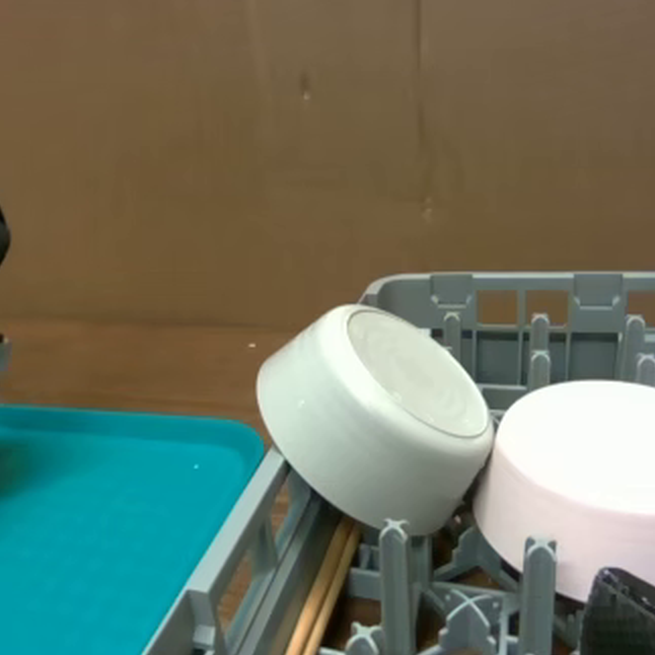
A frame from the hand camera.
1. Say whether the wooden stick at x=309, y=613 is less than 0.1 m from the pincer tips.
No.
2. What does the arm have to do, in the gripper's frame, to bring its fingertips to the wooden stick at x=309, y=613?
Right by 0.018 m, down by 0.151 m, forward by 0.146 m.
